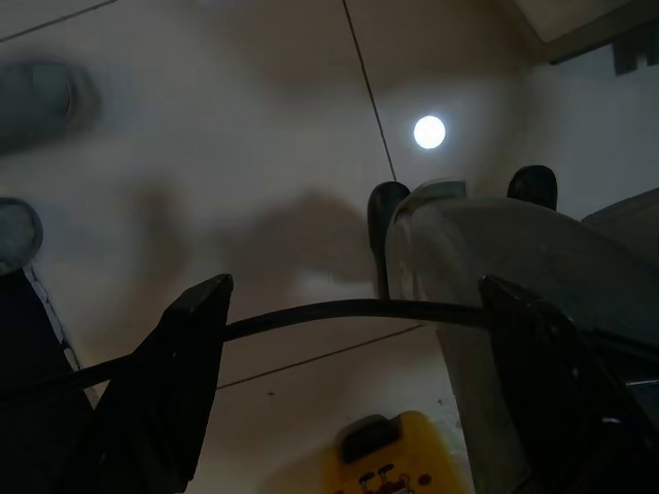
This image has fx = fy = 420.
the point at 618,60 depth estimate: 54.7 cm.
the point at 434,459 depth value: 52.1 cm.
camera-to-point at 140,430 distance: 6.6 cm.
